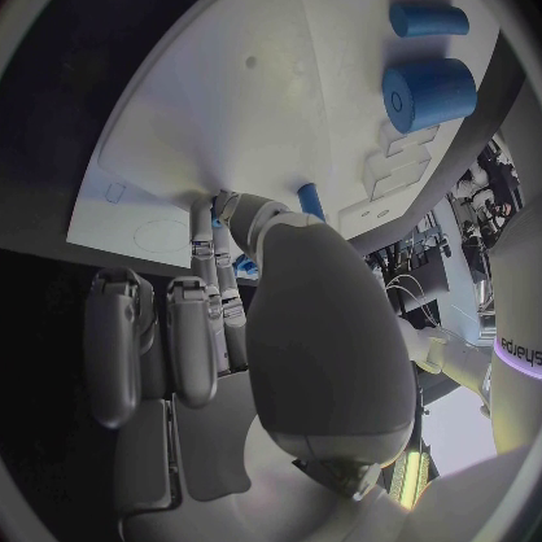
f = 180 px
Seen from the camera, of the spot at pixel 175,109 and the spot at pixel 283,156 the further one is the spot at pixel 283,156.
The depth of the spot at pixel 200,103 is 59 millimeters.
Between the spot at pixel 200,103 and the spot at pixel 175,109, the distance is 11 millimeters.
The camera sees the spot at pixel 119,166 at a depth of 65 millimeters.
